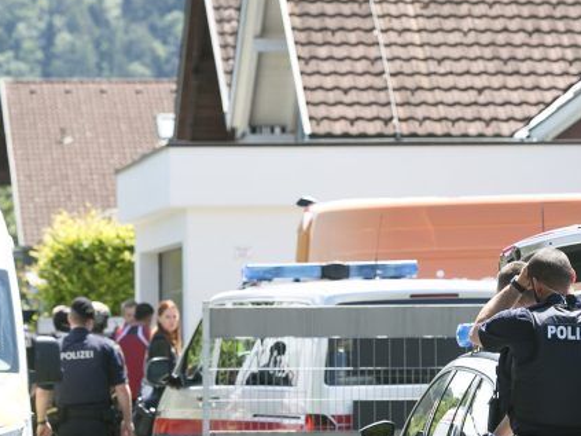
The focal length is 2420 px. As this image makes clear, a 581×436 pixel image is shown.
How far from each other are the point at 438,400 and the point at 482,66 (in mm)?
17770

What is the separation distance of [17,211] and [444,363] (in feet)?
153

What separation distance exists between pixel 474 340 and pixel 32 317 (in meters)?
9.42

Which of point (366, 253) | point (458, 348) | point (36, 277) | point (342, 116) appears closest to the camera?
point (458, 348)

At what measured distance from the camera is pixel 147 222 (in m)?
30.8

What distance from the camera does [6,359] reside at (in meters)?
17.1

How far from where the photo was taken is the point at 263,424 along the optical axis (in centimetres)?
1640

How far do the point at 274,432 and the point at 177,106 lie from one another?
2356 centimetres

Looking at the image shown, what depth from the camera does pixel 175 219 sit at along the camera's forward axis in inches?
1132

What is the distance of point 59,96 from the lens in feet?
228

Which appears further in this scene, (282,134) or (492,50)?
(282,134)

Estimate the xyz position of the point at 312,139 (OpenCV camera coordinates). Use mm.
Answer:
(268, -953, 29515)

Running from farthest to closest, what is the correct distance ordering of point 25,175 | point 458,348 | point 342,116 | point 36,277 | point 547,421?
1. point 25,175
2. point 36,277
3. point 342,116
4. point 458,348
5. point 547,421

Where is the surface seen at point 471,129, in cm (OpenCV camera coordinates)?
(224, -108, 2987)

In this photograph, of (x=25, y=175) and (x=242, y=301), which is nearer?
(x=242, y=301)

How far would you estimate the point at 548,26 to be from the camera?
1242 inches

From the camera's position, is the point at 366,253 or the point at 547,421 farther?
the point at 366,253

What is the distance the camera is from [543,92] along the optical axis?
30520 millimetres

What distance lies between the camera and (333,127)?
29.6 meters

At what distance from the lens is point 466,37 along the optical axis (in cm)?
3122

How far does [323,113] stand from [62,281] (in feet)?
53.2

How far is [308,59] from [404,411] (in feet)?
48.0

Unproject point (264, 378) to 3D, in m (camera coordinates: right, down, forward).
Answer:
(-0.18, 1.09, 16.37)
